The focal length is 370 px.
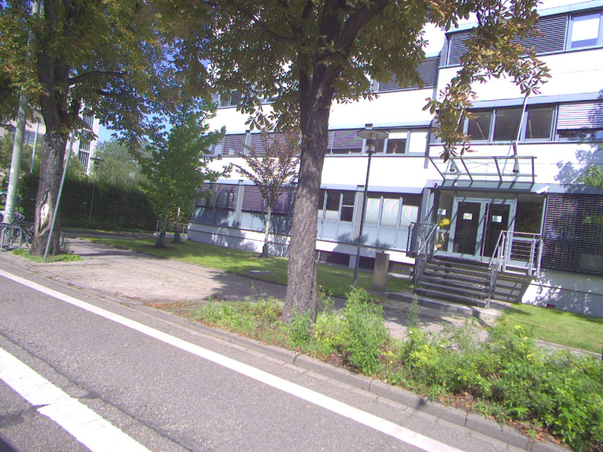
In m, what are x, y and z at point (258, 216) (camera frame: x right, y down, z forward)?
(-2.53, -0.55, 22.36)

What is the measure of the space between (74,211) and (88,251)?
529 inches

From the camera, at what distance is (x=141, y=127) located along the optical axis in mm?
11960

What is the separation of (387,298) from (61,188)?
29.7 feet

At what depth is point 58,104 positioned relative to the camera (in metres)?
10.4

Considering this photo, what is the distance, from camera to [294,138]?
18.5ft

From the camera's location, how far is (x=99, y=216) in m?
25.7

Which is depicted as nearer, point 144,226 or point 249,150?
point 249,150

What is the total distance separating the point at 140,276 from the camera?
30.8ft

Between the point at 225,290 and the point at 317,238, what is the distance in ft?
13.0

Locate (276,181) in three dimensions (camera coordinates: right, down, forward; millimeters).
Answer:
(-1168, -2014, 17612)

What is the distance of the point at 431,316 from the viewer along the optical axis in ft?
28.3

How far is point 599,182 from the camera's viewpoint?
31.0 feet

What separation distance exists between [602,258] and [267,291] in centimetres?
1108

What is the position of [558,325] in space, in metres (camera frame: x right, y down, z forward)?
(6.23, 2.31, 8.81)

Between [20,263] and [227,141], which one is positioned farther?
[227,141]

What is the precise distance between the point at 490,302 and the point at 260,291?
6232 mm

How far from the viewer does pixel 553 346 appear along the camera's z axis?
7.03 metres

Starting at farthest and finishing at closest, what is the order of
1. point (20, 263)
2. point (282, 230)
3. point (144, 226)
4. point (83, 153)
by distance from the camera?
point (83, 153), point (144, 226), point (282, 230), point (20, 263)

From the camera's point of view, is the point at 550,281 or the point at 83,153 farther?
the point at 83,153

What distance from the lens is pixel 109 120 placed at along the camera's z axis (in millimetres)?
11476

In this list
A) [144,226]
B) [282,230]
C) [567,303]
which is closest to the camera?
[567,303]

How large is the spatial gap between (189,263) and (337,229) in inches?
334
